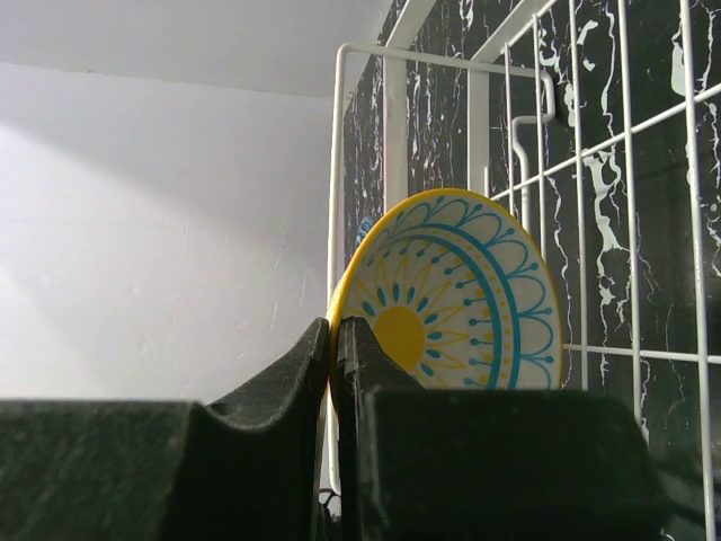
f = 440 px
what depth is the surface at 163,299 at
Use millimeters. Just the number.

873

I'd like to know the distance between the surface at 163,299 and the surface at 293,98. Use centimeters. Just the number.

49.8

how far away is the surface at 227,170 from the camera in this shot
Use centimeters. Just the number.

91.1

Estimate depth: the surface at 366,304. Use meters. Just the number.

0.177

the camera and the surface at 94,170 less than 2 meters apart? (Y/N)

Y

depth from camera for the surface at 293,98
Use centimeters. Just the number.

94.9

